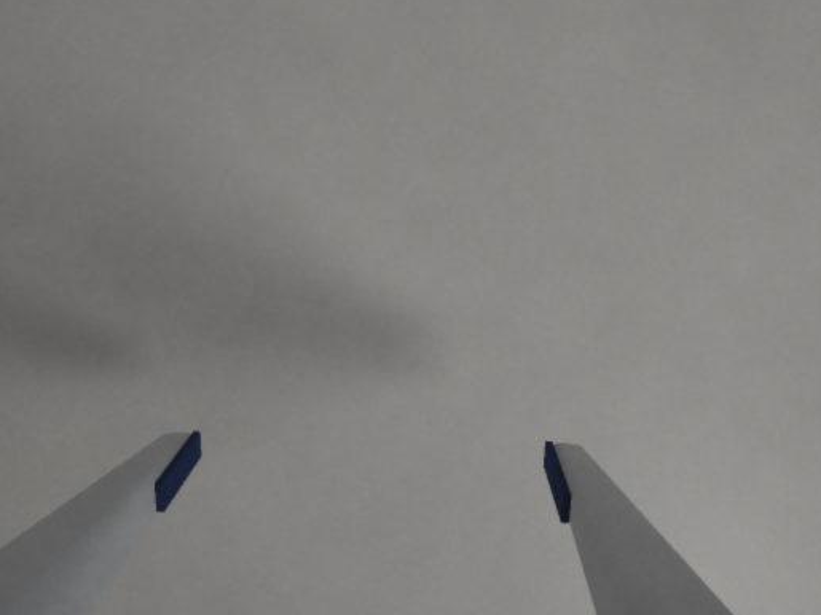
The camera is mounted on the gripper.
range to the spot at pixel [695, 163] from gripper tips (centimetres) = 13.6
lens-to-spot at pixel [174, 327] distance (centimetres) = 17.9
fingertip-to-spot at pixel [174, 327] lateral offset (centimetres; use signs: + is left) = 5.8
